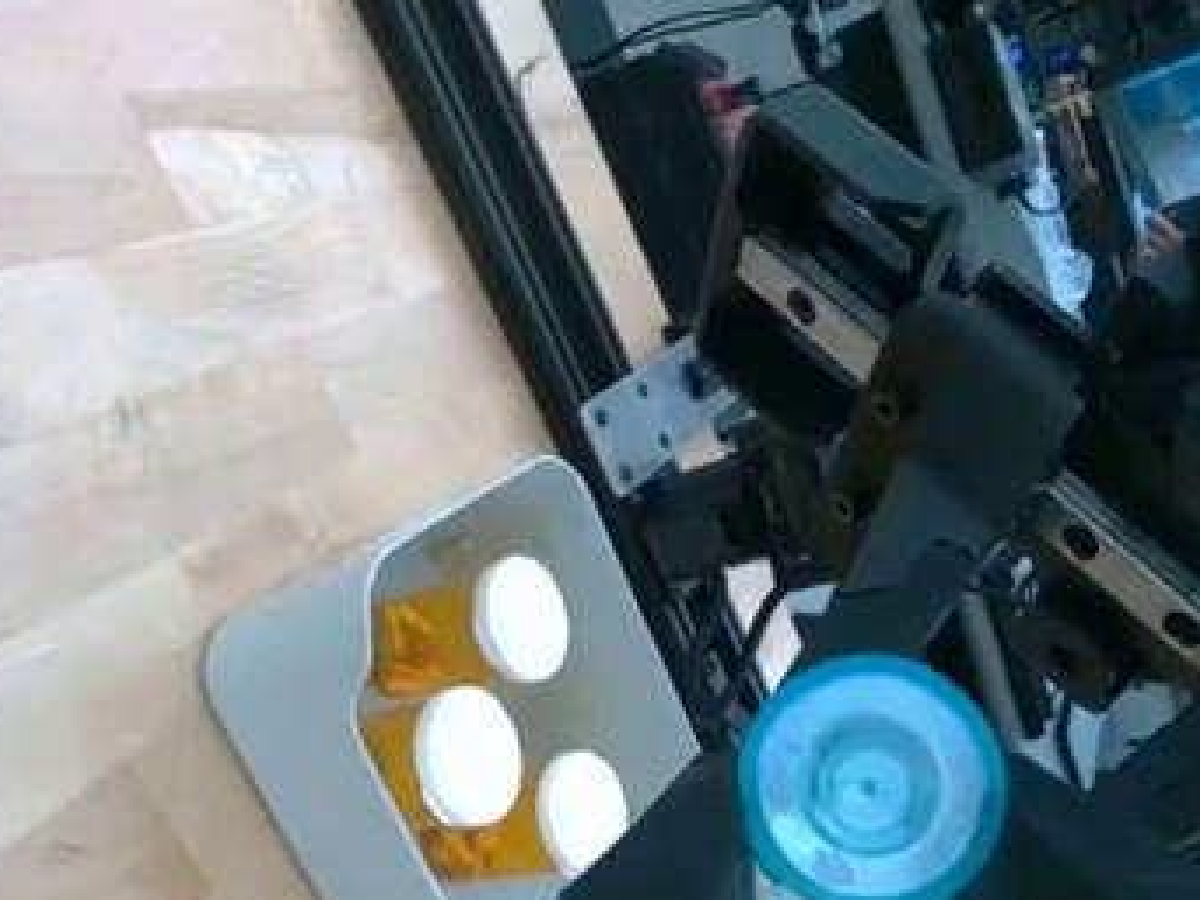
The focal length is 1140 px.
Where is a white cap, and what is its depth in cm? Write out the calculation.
Pixel: (523, 625)
Opposite edges: (521, 558), (521, 681)
Apparent span = 681 - 558 = 123 px
Real span ≈ 4.4 cm
Distance = focal length * real span / apparent span = 1140 * 4.4 / 123 = 40.8 cm
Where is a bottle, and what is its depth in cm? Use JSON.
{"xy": [872, 765], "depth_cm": 9.5}
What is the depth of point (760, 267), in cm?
19.1
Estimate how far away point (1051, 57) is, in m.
0.926
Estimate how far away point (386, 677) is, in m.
0.400
